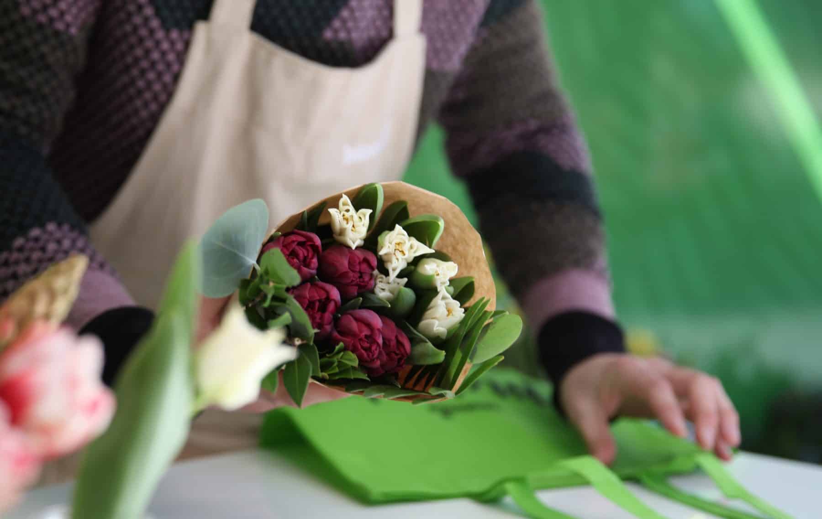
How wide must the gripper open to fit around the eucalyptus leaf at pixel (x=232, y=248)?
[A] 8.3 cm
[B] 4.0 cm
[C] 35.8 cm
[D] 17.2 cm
[B] 4.0 cm
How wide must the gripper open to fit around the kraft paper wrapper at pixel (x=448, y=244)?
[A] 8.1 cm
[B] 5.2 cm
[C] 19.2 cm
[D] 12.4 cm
[C] 19.2 cm
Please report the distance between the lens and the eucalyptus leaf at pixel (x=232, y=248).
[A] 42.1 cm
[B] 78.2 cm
[B] 78.2 cm
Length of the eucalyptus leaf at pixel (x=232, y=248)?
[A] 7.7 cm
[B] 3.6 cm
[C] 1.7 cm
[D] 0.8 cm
[A] 7.7 cm
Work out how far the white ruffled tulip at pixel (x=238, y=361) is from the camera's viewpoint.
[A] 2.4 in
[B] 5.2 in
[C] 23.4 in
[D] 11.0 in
[C] 23.4 in
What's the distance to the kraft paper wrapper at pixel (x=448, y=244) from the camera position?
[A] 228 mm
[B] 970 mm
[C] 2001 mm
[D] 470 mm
[B] 970 mm
